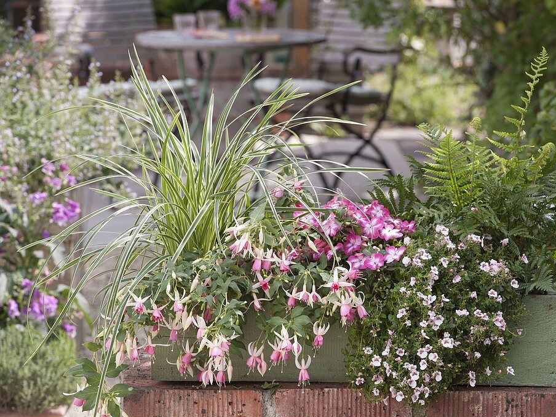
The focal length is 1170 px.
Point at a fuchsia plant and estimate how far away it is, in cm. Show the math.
Location: (263, 289)
Endpoints: (76, 395), (412, 222)
Span in the image = √((412 − 76)² + (395 − 222)²) = 378 px
True span ≈ 65.3 cm
Depth = focal length × true span ÷ span in the image = 1170 × 65.3 ÷ 378 = 202.1 cm
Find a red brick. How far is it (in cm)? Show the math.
Location: (195, 407)
Endpoints: (123, 407), (261, 407)
Span in the image = 261 − 123 = 138 px
True span ≈ 24.1 cm
Depth = focal length × true span ÷ span in the image = 1170 × 24.1 ÷ 138 = 204.3 cm
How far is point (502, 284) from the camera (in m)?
2.025
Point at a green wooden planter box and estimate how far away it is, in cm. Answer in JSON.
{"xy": [330, 360], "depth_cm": 208.2}
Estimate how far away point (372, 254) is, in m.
2.031
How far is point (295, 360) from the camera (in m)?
2.017
